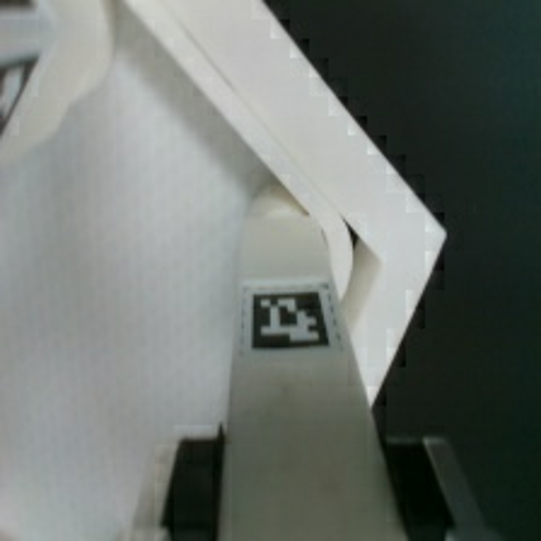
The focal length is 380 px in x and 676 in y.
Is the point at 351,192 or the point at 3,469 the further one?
the point at 3,469

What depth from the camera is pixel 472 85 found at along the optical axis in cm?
18.3

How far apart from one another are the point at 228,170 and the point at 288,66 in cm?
4.6

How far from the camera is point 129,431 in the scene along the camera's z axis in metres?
0.202

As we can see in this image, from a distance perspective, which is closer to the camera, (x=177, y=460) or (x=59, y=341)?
(x=177, y=460)

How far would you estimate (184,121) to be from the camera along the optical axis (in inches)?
6.91

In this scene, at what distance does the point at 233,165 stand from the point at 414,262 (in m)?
0.086

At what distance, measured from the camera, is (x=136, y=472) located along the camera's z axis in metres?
0.207

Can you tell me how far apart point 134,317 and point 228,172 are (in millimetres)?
63

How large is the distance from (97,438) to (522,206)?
0.231 m

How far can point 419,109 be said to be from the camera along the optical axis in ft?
0.600

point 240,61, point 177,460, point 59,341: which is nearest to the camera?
point 177,460

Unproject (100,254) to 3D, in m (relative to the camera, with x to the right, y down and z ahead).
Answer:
(-0.084, -0.003, 0.184)

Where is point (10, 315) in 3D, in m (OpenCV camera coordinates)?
(-0.129, 0.013, 0.186)

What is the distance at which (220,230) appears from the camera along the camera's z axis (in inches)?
7.34

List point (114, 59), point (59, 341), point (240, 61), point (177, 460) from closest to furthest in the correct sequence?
point (177, 460) → point (240, 61) → point (114, 59) → point (59, 341)

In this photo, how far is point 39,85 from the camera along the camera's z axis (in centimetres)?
11.1

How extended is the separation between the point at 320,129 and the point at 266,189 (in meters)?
0.033

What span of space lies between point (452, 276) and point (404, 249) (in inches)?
2.00

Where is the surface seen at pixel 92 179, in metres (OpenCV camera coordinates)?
(-0.084, -0.022, 0.177)

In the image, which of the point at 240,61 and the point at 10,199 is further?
the point at 10,199

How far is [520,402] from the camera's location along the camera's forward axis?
0.218 m

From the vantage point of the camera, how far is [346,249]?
0.537 feet
